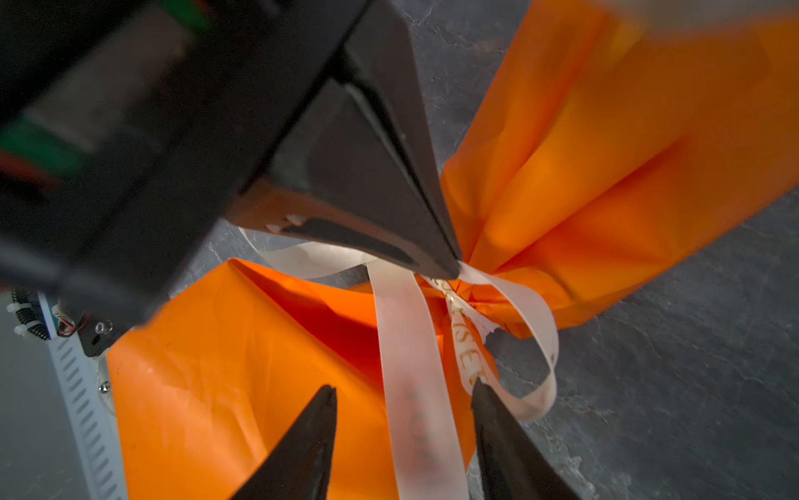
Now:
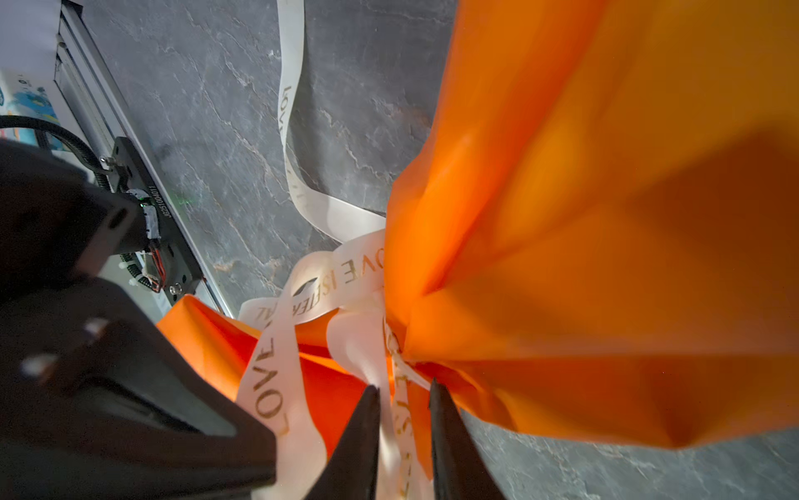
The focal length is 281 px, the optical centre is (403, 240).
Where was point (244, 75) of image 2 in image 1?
hidden
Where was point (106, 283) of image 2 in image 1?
moved
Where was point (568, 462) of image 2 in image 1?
[552, 431]
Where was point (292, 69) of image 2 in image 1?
hidden
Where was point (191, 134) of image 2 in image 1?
hidden
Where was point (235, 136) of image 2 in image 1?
hidden
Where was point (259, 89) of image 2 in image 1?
hidden
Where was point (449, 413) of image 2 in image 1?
on the gripper
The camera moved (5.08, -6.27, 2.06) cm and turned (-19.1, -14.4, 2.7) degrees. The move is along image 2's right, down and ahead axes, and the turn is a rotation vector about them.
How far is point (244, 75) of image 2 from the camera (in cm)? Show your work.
Same point in image 1: hidden, so can't triangulate
Depth by eye ≈ 22.5 cm
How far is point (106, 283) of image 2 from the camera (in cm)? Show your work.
Same point in image 1: it moved, so can't triangulate
Depth by eye ≈ 9.2 cm
